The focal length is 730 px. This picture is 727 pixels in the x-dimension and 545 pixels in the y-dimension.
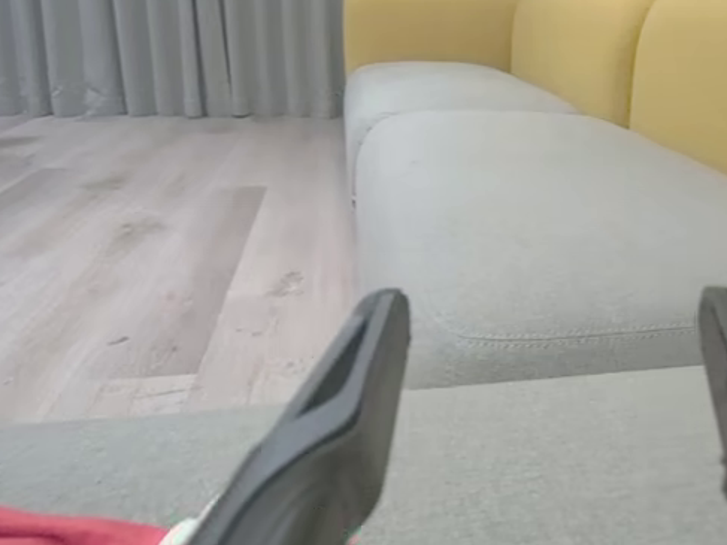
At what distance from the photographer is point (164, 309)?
5.000 feet

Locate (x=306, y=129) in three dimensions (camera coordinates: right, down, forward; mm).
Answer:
(-232, -628, 3338)

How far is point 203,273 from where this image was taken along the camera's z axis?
67.07 inches

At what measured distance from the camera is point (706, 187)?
0.917m

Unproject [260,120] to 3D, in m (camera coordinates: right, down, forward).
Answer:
(-0.451, -0.702, 3.560)

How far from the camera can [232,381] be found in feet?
4.083

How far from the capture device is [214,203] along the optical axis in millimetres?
2239

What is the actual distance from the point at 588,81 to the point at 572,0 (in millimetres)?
318

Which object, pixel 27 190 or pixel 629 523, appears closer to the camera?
pixel 629 523

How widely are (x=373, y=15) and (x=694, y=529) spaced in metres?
2.662

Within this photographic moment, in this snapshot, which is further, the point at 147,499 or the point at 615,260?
the point at 615,260

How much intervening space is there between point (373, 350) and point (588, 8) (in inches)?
77.50

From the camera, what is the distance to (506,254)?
0.692 m

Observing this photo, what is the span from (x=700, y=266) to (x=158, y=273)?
130.0 centimetres

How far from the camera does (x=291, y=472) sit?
0.072 meters

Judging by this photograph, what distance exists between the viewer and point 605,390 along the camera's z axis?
41.0 cm

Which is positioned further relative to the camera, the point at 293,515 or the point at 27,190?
the point at 27,190

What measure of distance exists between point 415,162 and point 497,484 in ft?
2.678

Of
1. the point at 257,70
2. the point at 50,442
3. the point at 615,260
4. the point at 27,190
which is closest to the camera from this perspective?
the point at 50,442

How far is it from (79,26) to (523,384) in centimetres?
354.1

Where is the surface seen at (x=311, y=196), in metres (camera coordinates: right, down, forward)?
(-0.145, -0.229, 2.287)

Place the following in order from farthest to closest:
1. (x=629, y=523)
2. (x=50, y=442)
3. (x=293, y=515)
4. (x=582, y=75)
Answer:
(x=582, y=75)
(x=50, y=442)
(x=629, y=523)
(x=293, y=515)

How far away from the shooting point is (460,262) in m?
0.703
